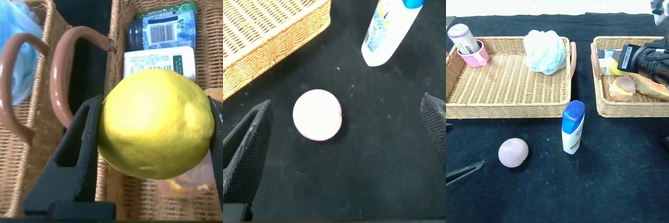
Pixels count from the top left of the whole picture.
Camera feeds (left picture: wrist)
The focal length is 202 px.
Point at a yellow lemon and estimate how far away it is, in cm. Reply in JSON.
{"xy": [155, 124], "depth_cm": 9.6}
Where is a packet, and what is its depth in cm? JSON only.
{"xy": [160, 59], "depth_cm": 22.3}
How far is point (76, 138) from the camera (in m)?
0.101
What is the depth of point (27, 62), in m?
0.258
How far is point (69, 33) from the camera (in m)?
0.177
